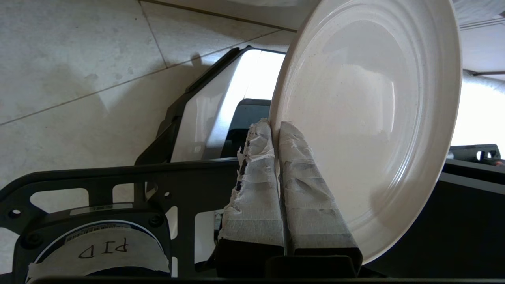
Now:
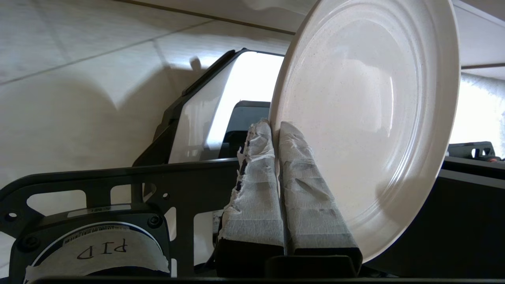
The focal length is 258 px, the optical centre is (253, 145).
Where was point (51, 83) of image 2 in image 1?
[155, 83]
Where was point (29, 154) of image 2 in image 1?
[136, 144]
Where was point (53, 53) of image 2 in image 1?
[159, 58]
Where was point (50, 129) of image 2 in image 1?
[152, 122]
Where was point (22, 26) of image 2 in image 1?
[139, 35]
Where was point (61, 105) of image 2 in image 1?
[162, 101]
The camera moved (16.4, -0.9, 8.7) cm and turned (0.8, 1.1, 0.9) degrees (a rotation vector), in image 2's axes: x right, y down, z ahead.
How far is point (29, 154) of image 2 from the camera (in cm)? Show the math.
In image 1: (136, 144)
Lens distortion: small
Without the rotation = (136, 144) rotated by (-0.8, -1.1, -0.9) degrees = (130, 150)
Shift in x = 130 - 29 = 101 px
Pixels from centre = 130 - 253 = -123 px
Depth = (focal length * move right - pixels from centre * move ahead) / shift = (258 * 16.4 - (-123) * 8.7) / 101 = (4231.2 - (-1070.1)) / 101 = 5301.3 / 101 = 52.5 cm
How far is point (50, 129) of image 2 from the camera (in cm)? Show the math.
In image 1: (152, 122)
Lens distortion: small
Without the rotation = (152, 122) rotated by (-0.8, -1.1, -0.9) degrees = (146, 127)
Shift in x = 146 - 50 = 96 px
Pixels from centre = 146 - 253 = -107 px
Depth = (focal length * move right - pixels from centre * move ahead) / shift = (258 * 16.4 - (-107) * 8.7) / 96 = (4231.2 - (-930.9)) / 96 = 5162.1 / 96 = 53.8 cm
